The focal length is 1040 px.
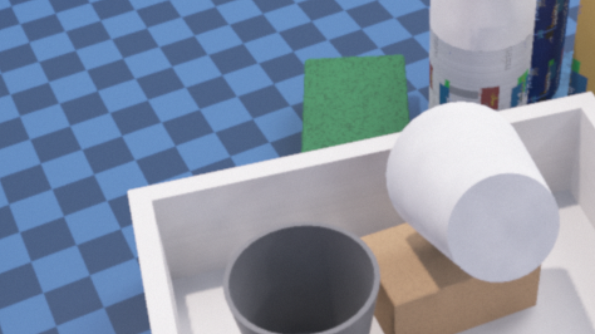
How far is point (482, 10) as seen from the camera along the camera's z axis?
634 millimetres

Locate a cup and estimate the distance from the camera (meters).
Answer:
(305, 300), 0.610 meters

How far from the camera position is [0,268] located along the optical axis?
69.4 centimetres

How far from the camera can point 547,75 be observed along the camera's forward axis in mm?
749

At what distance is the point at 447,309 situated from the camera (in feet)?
1.960

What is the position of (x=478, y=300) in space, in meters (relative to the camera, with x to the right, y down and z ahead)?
(0.107, 0.079, 0.603)

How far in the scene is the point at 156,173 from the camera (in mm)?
751

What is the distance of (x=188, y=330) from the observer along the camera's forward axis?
0.636m

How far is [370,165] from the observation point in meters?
0.643

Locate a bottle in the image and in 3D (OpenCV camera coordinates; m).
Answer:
[482, 19], at (0.114, -0.091, 0.636)

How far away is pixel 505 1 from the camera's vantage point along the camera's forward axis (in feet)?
2.080
